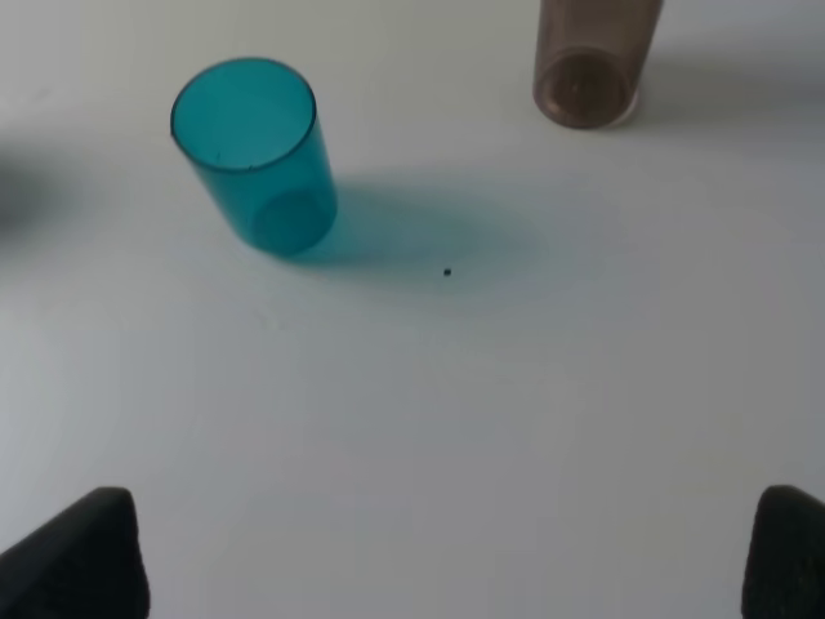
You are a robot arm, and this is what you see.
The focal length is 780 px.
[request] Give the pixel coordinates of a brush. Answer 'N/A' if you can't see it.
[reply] N/A
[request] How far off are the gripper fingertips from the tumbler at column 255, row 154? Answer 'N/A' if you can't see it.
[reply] 37.8 cm
